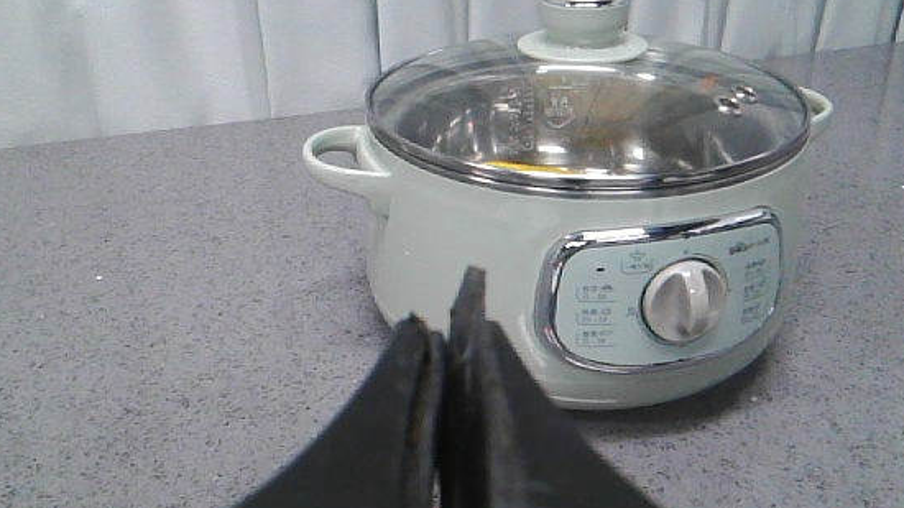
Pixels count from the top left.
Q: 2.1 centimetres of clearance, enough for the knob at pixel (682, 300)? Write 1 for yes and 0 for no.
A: 0
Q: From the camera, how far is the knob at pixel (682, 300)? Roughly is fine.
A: It's roughly 36 centimetres from the lens.
